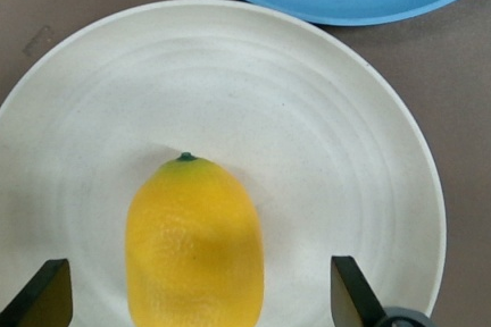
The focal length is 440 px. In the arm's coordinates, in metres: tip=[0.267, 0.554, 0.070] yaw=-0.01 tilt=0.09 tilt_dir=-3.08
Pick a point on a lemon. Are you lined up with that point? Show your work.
Lemon: pixel (193, 225)
Where the gripper would land: (203, 256)
Error right in the picture ≈ -0.004 m
Error up in the picture ≈ 0.011 m
Picture right, in the arm's axes = (cos(yaw), sin(yaw)) = (cos(-0.01), sin(-0.01)) = (1.000, -0.010)
Picture up, in the arm's axes = (-sin(yaw), cos(yaw)) = (0.010, 1.000)
Move = error right * picture right + error up * picture up = -0.004 * (1.000, -0.010) + 0.011 * (0.010, 1.000) = (-0.004, 0.011) m
New position = tip + move = (0.267, 0.554) + (-0.004, 0.011) = (0.263, 0.565) m
Length of the move = sqrt((-0.004)^2 + 0.011^2) = 0.012 m
Lined up (within 0.02 m)? 0.012 < 0.02, so yes
